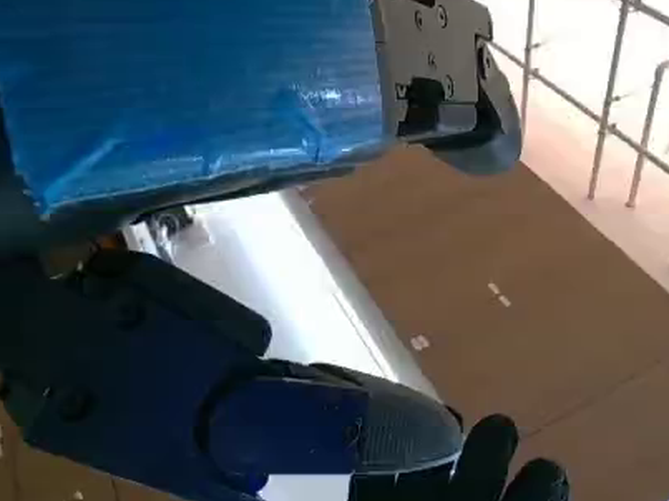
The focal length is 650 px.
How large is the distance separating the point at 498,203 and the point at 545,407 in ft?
3.094

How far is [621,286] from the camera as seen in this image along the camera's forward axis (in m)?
2.167

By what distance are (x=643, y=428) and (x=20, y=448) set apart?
186.3 centimetres

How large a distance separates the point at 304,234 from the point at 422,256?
0.662m

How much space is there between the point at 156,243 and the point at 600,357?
205.8 cm

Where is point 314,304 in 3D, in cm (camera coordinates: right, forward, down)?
(-7.8, 274.2, 22.7)

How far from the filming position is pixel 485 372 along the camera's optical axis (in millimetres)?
2051

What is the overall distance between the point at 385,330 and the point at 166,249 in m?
1.312

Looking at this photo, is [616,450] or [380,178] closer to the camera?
[616,450]

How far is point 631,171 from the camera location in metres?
2.948

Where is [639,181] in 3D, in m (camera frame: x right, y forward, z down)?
(1.406, 2.887, -0.318)

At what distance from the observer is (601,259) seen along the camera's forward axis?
7.420 ft

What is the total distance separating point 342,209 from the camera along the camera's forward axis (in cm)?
275.0

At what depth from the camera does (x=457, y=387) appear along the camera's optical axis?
2038mm

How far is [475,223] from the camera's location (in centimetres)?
252.5

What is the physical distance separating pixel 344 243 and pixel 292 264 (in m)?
0.416

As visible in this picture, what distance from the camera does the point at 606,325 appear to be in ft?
6.772

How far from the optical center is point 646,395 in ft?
6.103

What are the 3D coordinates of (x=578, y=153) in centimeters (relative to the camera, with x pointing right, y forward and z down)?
(121.7, 316.0, -48.4)

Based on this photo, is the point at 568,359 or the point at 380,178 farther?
the point at 380,178
